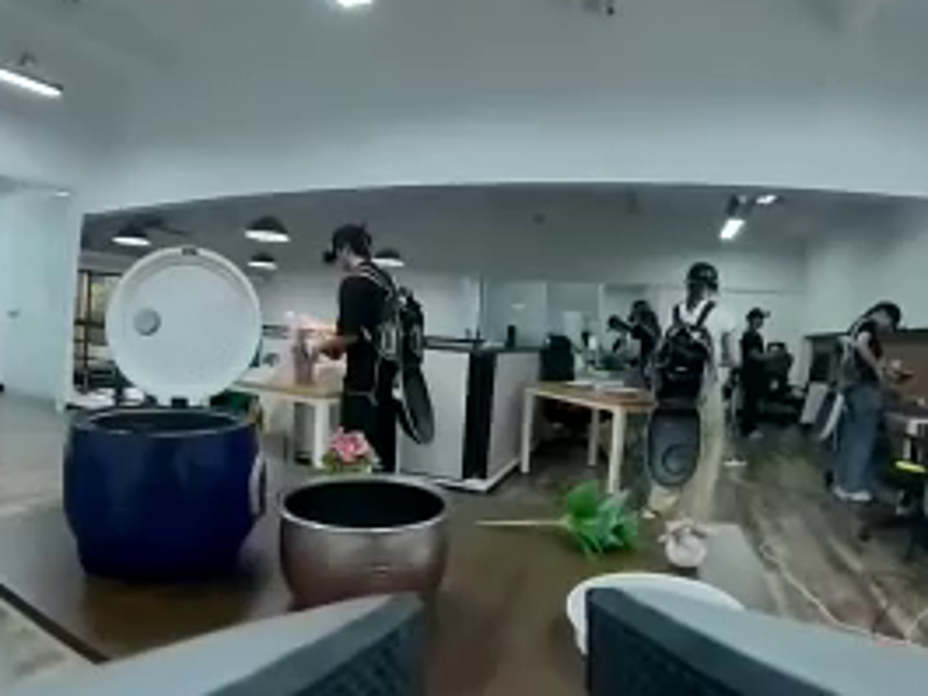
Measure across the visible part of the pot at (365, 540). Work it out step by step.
True size ~ 19.4 cm
Edge pixels: (277, 537), (445, 549)
Size in the image = sqrt((445 - 277)**2 + (549 - 537)**2) = 168 px
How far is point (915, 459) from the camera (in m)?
2.868
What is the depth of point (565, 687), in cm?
48.0
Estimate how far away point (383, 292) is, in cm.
264.9
